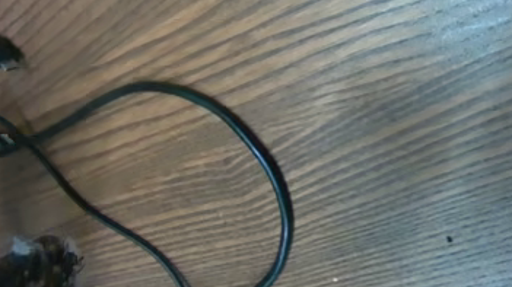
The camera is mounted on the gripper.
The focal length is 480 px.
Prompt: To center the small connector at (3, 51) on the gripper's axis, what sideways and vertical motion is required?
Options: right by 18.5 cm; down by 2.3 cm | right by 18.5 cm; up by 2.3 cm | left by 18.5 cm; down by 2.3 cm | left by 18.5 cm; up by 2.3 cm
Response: left by 18.5 cm; down by 2.3 cm

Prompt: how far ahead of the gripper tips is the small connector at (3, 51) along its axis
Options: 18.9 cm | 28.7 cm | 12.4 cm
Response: 18.9 cm

